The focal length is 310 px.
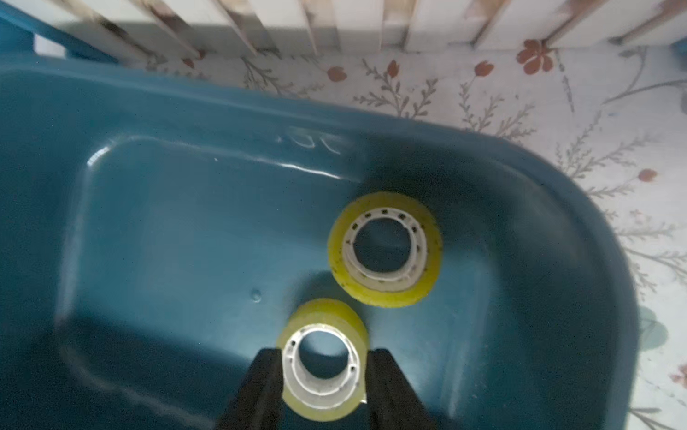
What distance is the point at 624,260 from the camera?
88mm

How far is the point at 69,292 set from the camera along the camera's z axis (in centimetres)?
16.7

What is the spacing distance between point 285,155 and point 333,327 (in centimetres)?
7.9

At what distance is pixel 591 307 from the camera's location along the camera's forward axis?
0.097 m

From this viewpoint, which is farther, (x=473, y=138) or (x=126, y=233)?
(x=126, y=233)

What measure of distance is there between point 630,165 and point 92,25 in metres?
0.245

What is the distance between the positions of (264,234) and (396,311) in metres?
0.075

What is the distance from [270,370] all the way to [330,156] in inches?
3.57

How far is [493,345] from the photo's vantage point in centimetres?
15.0

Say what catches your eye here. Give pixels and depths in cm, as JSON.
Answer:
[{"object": "back roll", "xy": [385, 248], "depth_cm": 15.5}, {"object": "storage box", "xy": [171, 256], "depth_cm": 16.4}]

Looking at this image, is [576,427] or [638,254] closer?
[576,427]

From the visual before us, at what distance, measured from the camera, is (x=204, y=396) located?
0.555 feet

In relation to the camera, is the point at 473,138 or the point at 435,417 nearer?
the point at 473,138

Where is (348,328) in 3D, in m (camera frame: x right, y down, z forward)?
(0.001, 0.048, 0.146)

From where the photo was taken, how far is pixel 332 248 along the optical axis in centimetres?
14.7

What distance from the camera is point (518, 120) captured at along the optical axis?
14.9 cm

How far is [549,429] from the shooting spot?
11.4cm

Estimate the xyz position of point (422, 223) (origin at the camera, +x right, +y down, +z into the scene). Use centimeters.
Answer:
(3.5, 0.3, 14.1)
